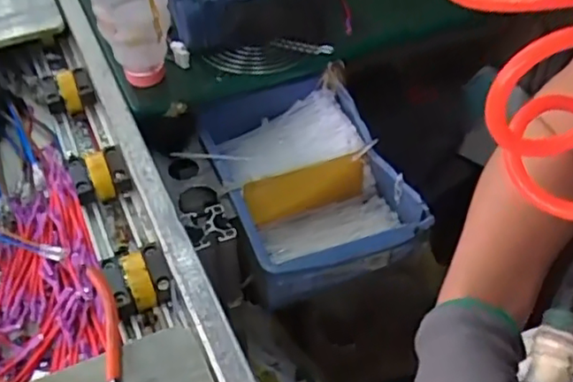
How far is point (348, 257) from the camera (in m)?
0.583
